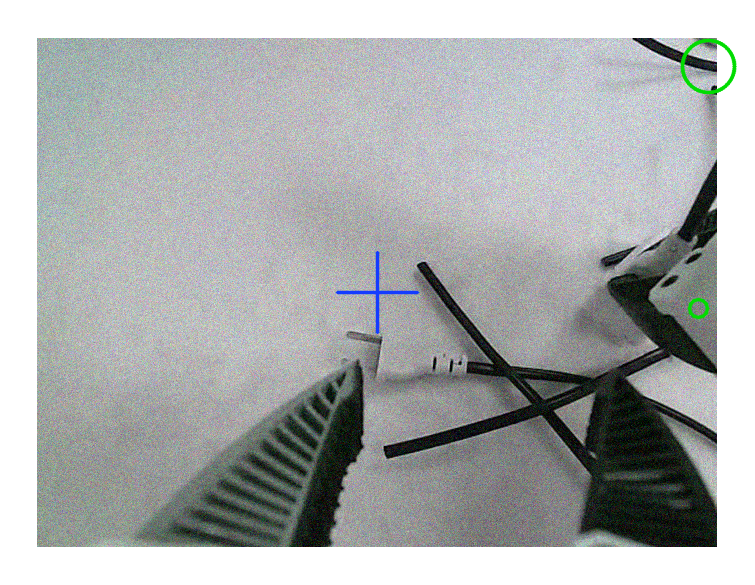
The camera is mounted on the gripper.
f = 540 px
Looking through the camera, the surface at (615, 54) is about 32cm away.
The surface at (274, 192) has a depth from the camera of 29cm.
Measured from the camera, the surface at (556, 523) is 21cm away.
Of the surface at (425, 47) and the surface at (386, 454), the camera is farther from the surface at (425, 47).
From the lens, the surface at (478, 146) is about 29cm away.
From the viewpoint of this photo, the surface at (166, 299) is 26cm away.
